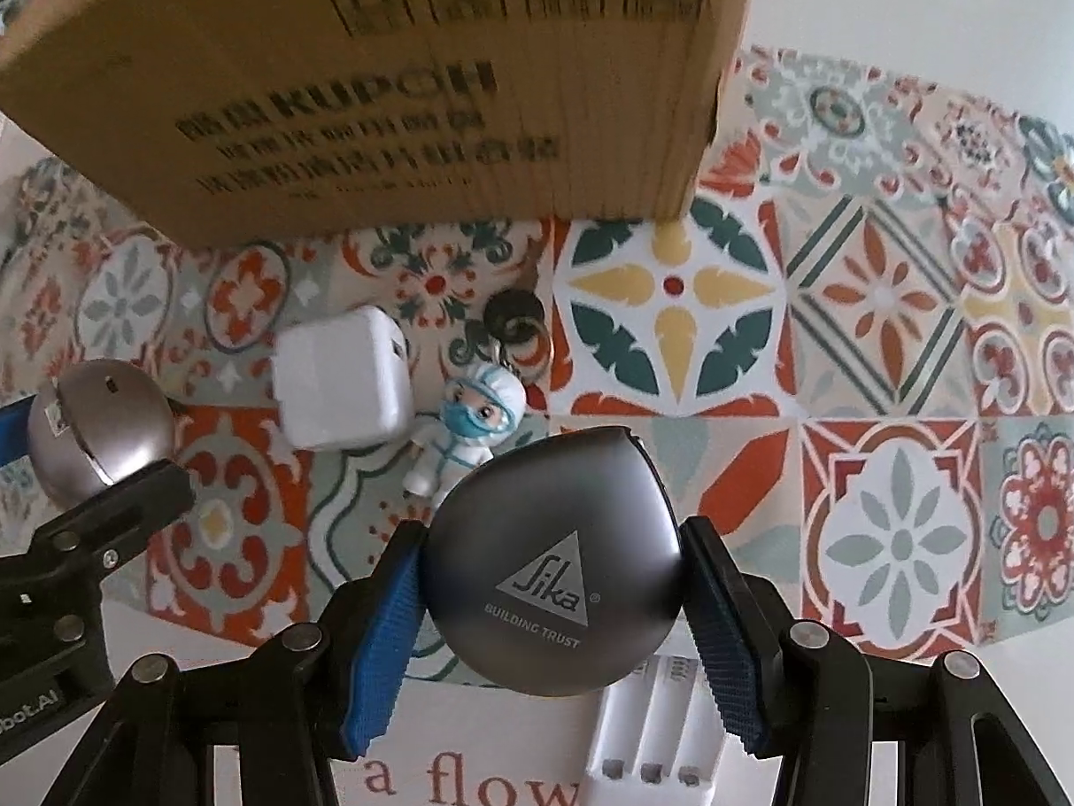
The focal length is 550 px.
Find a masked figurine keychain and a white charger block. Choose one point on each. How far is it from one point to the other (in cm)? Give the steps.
Masked figurine keychain: pixel (482, 409), depth ≈ 17.0 cm
White charger block: pixel (339, 369), depth ≈ 17.2 cm
Gap in the image plane ≈ 5.0 cm
Depth gap = 17.2 − 17.0 = 0.2 cm
Distance = √(gap in the image plane² + depth gap²) = √(5.0² + 0.2²) = 5.0 cm
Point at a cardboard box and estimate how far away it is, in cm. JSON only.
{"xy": [383, 2], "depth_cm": 9.6}
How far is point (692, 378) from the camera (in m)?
0.19
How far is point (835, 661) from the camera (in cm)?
6.4
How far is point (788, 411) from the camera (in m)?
0.19
